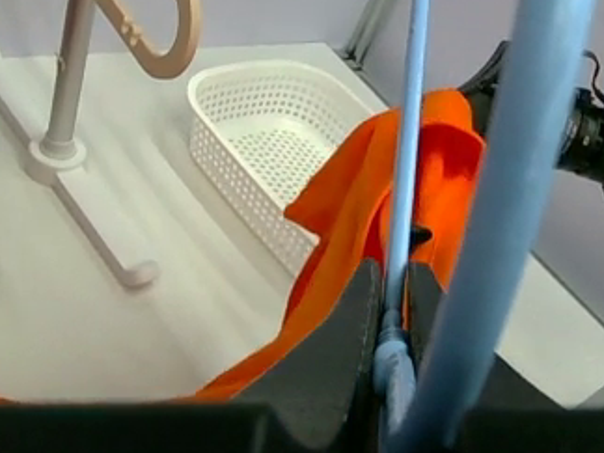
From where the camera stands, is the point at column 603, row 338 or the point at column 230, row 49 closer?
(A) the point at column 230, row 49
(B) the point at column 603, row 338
B
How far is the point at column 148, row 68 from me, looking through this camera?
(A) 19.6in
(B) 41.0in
A
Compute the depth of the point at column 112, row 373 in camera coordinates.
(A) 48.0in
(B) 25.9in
B
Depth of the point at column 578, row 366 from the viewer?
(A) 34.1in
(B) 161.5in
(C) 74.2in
A
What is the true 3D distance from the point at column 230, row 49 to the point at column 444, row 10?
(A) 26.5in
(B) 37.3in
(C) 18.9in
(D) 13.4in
D
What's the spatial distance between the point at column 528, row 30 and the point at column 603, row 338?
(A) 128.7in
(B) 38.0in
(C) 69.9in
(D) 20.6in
B
